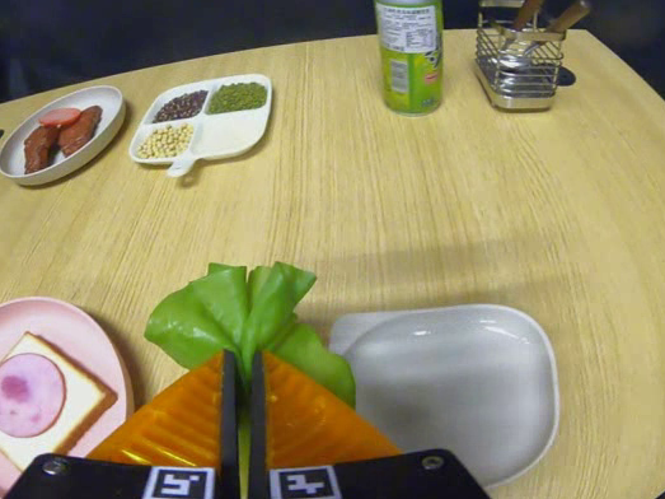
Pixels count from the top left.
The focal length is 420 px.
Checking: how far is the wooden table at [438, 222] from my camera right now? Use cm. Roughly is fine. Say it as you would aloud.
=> Thirty-three centimetres
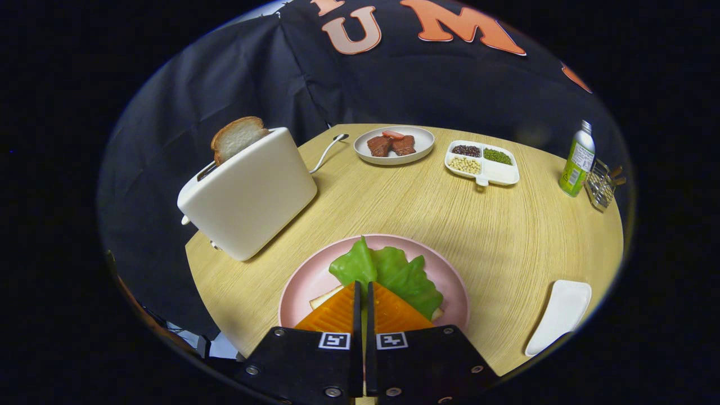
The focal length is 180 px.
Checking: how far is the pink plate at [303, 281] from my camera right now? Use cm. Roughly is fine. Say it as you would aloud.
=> Twenty-one centimetres
